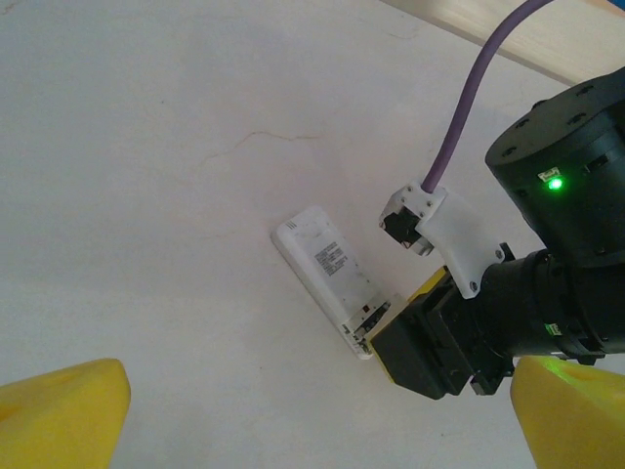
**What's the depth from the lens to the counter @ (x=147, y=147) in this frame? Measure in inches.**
about 12.0 in

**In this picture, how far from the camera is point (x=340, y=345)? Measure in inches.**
about 12.1 in

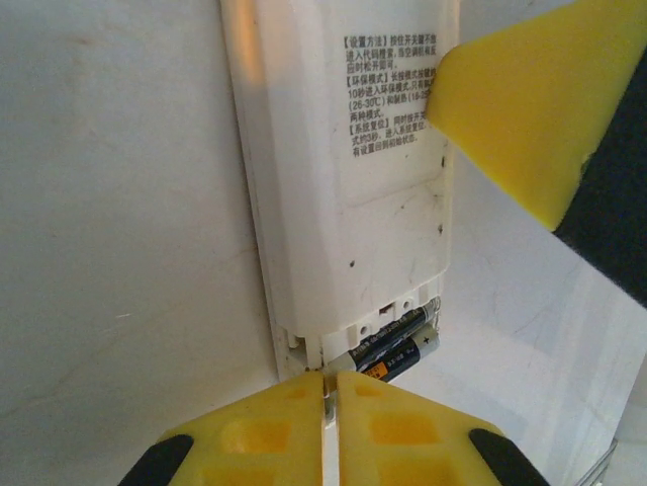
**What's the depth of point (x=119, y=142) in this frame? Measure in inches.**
about 2.6 in

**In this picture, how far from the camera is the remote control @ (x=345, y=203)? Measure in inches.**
about 3.1 in

